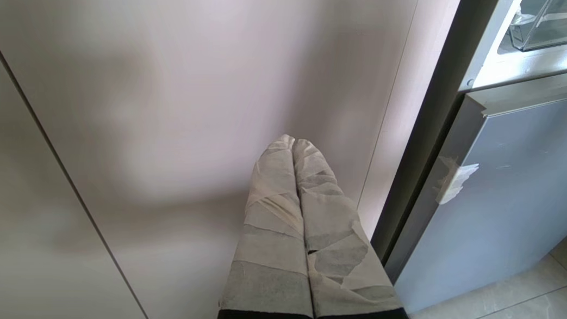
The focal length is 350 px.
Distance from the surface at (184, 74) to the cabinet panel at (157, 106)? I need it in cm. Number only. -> 4.7
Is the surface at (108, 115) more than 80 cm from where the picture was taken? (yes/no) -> no
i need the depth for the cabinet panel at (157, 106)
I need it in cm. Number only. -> 37.9
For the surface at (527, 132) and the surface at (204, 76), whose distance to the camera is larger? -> surface at (527, 132)
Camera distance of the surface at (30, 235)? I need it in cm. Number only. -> 42.4
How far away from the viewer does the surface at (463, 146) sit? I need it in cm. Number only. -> 54.1
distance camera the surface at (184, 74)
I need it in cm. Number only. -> 36.6
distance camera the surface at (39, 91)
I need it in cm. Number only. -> 31.8
